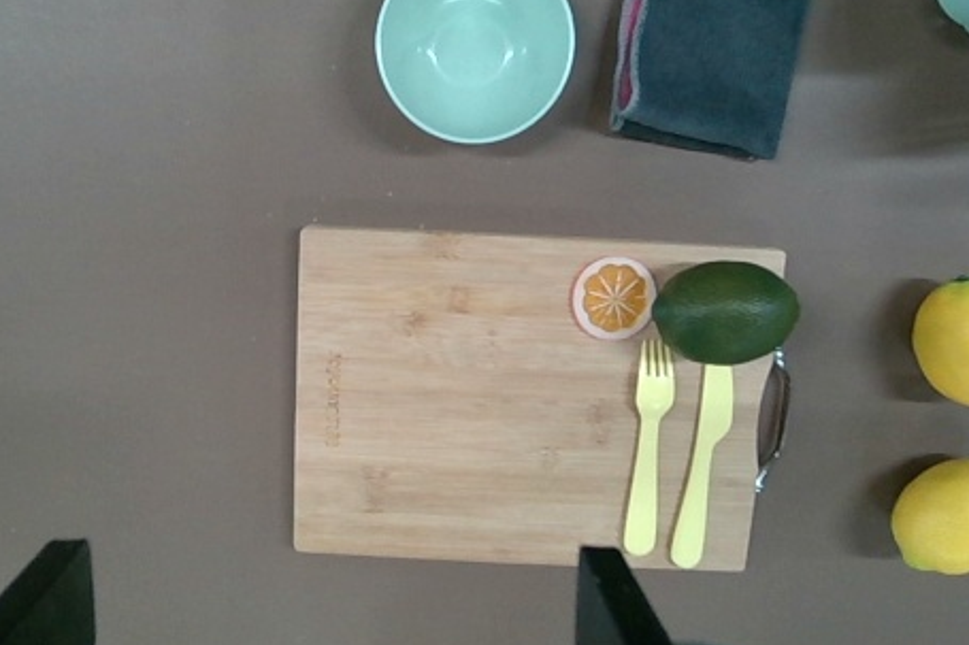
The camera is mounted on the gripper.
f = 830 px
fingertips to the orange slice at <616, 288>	42.5 centimetres
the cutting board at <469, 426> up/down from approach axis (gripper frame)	down by 10.1 centimetres
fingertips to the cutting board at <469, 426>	42.3 centimetres
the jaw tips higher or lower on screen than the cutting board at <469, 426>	lower
